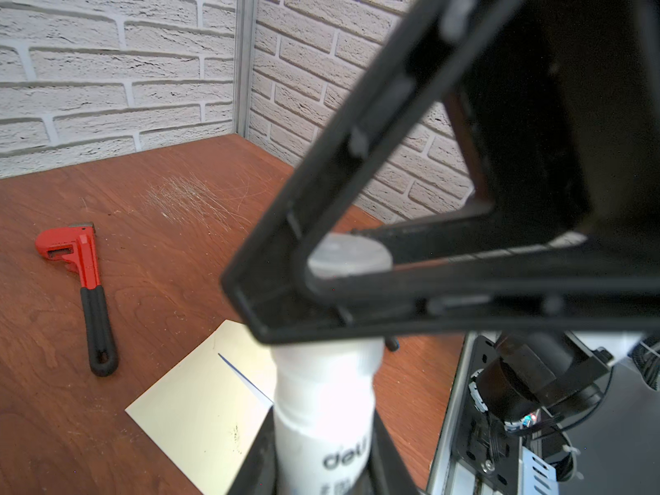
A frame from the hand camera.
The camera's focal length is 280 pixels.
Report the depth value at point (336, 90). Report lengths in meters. 0.637
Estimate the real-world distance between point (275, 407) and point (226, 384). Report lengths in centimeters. 27.7
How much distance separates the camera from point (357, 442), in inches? 2.5
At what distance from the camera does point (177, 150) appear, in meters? 0.630
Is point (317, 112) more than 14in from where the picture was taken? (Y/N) Y.
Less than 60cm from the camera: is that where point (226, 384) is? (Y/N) Y.
